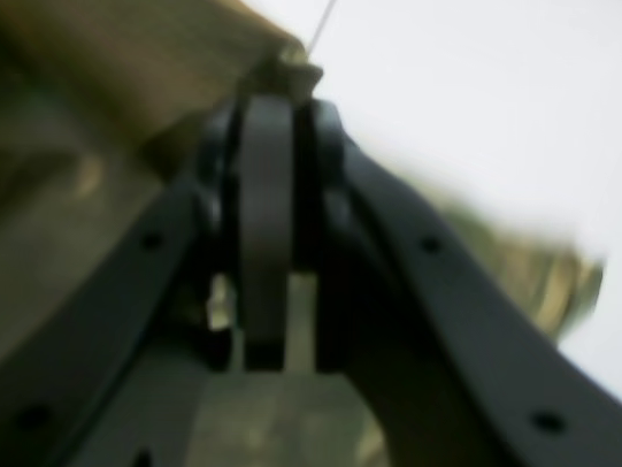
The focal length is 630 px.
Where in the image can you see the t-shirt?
(102,10)

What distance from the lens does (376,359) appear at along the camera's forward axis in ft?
0.28

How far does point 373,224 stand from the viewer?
0.279 feet

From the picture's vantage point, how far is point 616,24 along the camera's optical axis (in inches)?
9.39

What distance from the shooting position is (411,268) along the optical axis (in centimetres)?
7.6

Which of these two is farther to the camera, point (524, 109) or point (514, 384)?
point (524, 109)

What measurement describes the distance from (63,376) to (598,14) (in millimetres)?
237

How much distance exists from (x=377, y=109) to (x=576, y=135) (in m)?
0.09

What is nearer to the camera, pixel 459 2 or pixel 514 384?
pixel 514 384

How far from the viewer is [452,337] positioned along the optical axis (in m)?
0.07

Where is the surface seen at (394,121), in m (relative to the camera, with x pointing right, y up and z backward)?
(0.029, 0.040, -0.222)

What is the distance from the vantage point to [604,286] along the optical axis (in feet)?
0.92

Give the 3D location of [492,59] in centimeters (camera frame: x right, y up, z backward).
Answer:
(6.5, 6.3, -22.7)

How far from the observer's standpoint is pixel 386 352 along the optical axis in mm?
81

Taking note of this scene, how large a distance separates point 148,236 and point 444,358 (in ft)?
0.14

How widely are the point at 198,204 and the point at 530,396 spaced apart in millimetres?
50

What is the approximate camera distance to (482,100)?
9.08 inches
